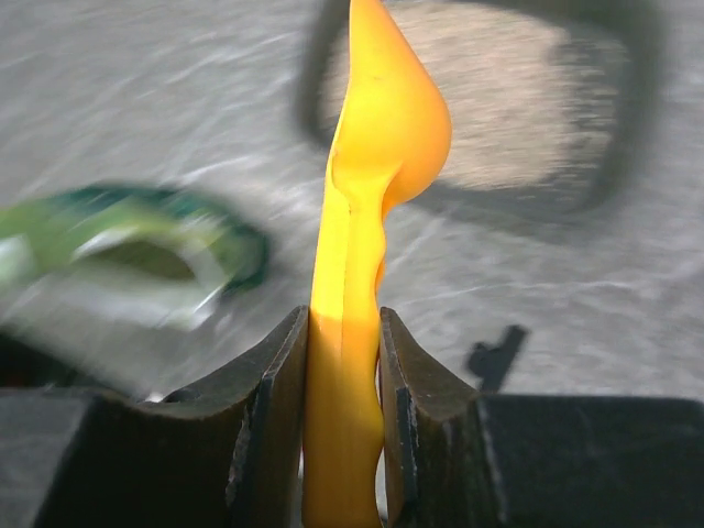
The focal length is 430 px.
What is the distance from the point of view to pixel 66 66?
574mm

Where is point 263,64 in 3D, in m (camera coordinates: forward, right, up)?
(0.535, -0.120, 0.246)

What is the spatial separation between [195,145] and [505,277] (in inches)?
15.86

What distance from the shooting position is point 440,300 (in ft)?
1.561

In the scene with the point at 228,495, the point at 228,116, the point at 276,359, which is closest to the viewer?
the point at 228,495

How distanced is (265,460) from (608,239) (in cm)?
48.1

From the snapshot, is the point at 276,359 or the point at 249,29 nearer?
the point at 276,359

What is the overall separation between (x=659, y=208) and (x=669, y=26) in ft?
0.676

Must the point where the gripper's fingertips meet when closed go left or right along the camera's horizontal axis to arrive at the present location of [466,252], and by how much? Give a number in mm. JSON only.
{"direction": "right", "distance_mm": 123}

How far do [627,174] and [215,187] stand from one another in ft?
1.543

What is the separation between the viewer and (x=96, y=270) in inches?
12.71

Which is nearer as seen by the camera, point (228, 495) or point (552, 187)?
point (228, 495)

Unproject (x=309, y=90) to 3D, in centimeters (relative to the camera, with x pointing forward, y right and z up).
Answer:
(52.2, -6.1, 20.7)

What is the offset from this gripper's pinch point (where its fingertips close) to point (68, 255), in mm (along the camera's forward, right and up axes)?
(168, -211, 23)

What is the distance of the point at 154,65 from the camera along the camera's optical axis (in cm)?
55.6

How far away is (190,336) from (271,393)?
18.66 inches

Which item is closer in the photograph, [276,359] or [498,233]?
[276,359]

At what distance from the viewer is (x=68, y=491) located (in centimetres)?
3.1

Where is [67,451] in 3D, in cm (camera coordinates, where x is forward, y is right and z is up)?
(3.1, -2.1, -1.4)

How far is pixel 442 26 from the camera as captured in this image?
0.500 metres

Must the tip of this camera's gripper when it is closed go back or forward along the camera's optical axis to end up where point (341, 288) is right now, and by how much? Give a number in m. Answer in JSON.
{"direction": "back", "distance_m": 0.018}

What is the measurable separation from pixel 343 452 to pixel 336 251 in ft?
0.193

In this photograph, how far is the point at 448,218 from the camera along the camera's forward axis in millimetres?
484

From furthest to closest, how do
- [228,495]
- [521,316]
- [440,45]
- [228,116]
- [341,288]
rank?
[228,116] → [440,45] → [521,316] → [341,288] → [228,495]

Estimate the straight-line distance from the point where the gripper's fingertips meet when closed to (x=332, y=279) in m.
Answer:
0.021

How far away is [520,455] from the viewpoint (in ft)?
0.100

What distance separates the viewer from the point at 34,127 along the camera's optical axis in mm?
570
